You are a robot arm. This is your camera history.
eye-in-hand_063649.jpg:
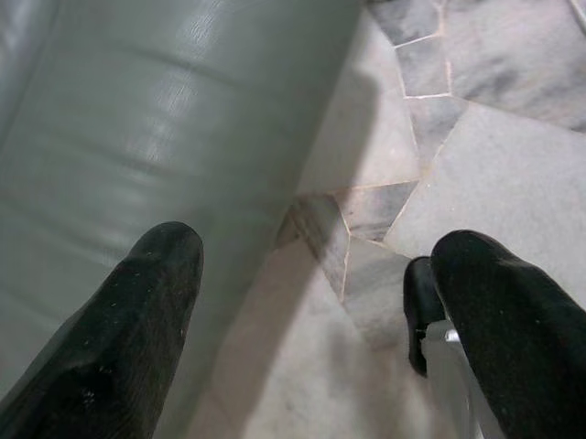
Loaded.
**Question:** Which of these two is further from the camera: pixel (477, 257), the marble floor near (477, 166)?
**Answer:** marble floor near (477, 166)

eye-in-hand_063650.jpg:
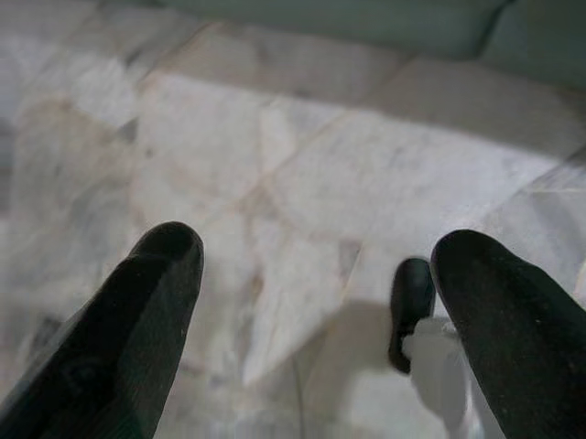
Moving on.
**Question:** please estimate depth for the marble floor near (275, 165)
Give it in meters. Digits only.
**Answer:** 0.719

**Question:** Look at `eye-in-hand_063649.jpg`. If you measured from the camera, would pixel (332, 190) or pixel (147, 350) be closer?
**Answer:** pixel (147, 350)

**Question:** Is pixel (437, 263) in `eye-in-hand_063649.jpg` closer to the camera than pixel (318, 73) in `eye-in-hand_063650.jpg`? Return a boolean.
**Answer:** True

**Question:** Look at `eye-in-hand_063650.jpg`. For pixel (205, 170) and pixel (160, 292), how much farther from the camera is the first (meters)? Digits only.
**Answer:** 0.680

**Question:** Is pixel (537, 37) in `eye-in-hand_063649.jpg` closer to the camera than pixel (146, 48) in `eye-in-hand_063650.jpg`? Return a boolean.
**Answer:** True

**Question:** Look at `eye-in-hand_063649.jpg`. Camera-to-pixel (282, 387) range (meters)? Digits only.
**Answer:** 0.697

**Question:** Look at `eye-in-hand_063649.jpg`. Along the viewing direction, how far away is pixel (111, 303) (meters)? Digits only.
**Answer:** 0.066

